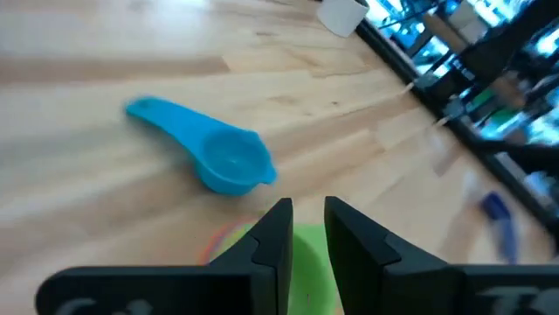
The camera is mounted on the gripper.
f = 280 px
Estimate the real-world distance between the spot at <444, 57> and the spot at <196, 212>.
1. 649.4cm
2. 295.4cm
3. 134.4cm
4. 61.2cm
4.
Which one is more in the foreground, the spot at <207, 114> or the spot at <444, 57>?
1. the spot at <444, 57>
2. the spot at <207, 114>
2.
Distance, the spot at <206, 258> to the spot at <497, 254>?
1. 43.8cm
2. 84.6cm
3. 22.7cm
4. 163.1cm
1.
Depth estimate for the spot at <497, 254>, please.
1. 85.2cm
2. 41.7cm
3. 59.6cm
2.
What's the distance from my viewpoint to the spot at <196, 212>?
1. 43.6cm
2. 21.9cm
2.
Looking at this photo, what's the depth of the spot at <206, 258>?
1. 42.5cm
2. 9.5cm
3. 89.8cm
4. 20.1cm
4.
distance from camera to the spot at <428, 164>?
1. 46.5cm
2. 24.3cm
1.
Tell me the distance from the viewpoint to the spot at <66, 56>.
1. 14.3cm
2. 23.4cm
2.
